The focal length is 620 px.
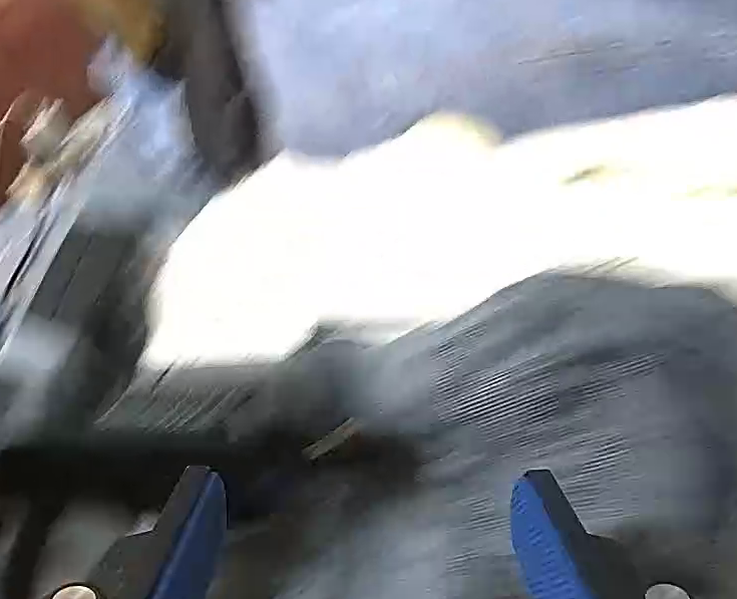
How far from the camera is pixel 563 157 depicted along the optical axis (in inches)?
16.54

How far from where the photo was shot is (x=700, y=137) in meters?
0.36

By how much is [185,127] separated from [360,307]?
40.1 cm

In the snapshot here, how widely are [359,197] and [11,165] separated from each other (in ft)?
1.96

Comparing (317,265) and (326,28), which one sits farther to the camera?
(326,28)

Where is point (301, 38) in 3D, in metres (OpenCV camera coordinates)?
(-0.066, -0.261, 0.575)

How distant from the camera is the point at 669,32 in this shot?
1.240 feet

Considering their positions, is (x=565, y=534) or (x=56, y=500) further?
(x=56, y=500)

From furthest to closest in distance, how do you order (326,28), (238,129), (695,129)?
(238,129)
(326,28)
(695,129)

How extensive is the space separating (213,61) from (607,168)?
1.425 ft

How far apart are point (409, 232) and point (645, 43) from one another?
231 mm

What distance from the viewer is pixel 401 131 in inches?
21.57

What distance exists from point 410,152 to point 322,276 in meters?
0.14

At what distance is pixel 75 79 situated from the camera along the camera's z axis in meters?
0.95

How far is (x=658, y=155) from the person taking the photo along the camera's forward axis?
14.55 inches

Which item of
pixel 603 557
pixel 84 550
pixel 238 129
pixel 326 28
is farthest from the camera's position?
pixel 238 129

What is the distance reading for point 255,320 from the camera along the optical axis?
46.5 centimetres

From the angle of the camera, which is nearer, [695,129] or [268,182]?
[695,129]

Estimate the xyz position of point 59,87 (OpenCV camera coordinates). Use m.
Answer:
(-0.539, -0.375, 0.941)

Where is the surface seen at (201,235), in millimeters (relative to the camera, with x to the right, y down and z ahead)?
(-178, -69, 639)

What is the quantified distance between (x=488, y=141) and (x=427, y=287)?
0.487ft

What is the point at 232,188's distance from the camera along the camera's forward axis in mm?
648

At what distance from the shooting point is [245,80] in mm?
623
